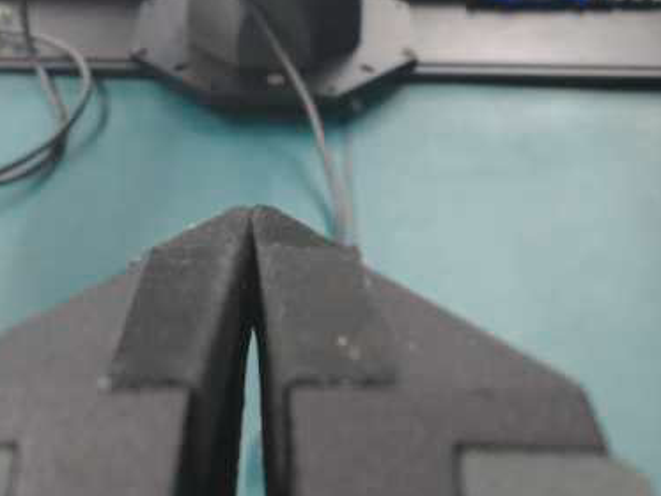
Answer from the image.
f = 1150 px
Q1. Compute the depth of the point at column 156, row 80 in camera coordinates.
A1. approx. 87.0 centimetres

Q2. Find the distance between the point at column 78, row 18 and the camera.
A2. approx. 96.6 centimetres

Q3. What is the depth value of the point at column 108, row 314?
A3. approx. 10.2 centimetres

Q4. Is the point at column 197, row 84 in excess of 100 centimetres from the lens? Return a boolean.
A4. false

